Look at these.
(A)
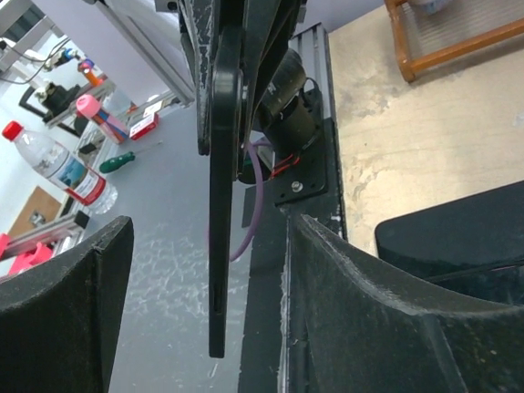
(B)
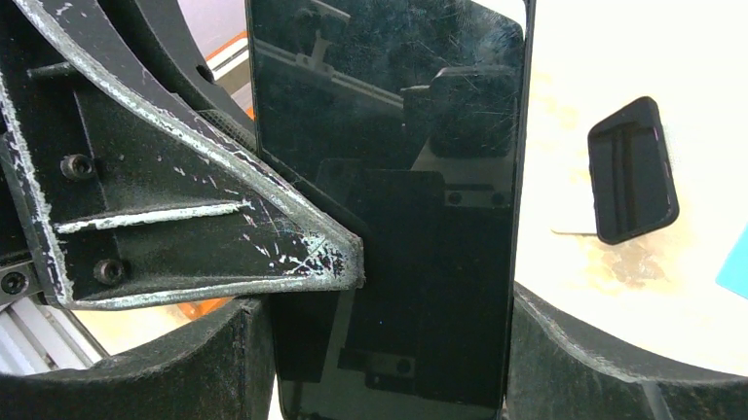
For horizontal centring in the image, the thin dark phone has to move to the left.
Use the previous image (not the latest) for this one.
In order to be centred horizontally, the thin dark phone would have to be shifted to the left.
